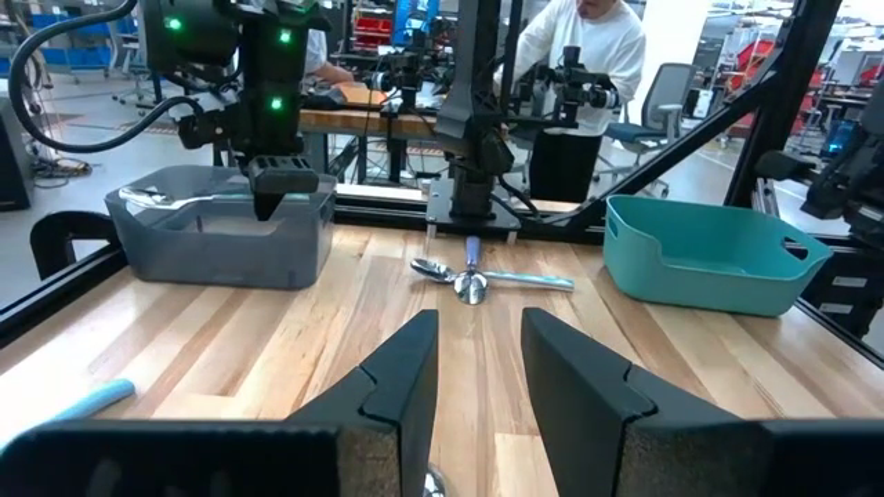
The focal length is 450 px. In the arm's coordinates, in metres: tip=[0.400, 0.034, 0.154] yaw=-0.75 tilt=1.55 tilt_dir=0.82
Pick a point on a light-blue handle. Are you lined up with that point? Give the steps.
Light-blue handle: pixel (550, 282)
Spot straight below the gripper: below the picture
Error right in the picture ~ 0.115 m
Error up in the picture ~ 0.350 m
Picture right, in the arm's axes = (cos(yaw), sin(yaw)) = (cos(-0.75), sin(-0.75)) = (0.732, -0.682)
Picture up, in the arm's axes = (-sin(yaw), cos(yaw)) = (0.682, 0.732)
Move = error right * picture right + error up * picture up = 0.115 * (0.732, -0.682) + 0.350 * (0.682, 0.732) = (0.323, 0.178) m
Goal = tip + move = (0.400, 0.034) + (0.323, 0.178) = (0.723, 0.212) m
Length of the move = sqrt(0.323**2 + 0.178**2) = 0.369 m
Lined up (within 0.02 m)? 0.369 >= 0.02, so no
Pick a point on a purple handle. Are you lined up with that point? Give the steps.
Purple handle: pixel (474, 246)
Spot straight below the gripper: below the picture
Error right in the picture ~ 0.036 m
Error up in the picture ~ 0.427 m
Picture right, in the arm's axes = (cos(yaw), sin(yaw)) = (cos(-0.75), sin(-0.75)) = (0.732, -0.682)
Picture up, in the arm's axes = (-sin(yaw), cos(yaw)) = (0.682, 0.732)
Move = error right * picture right + error up * picture up = 0.036 * (0.732, -0.682) + 0.427 * (0.682, 0.732) = (0.318, 0.288) m
Goal = tip + move = (0.400, 0.034) + (0.318, 0.288) = (0.718, 0.322) m
Length of the move = sqrt(0.318**2 + 0.288**2) = 0.429 m
Lined up (within 0.02 m)? 0.429 >= 0.02, so no
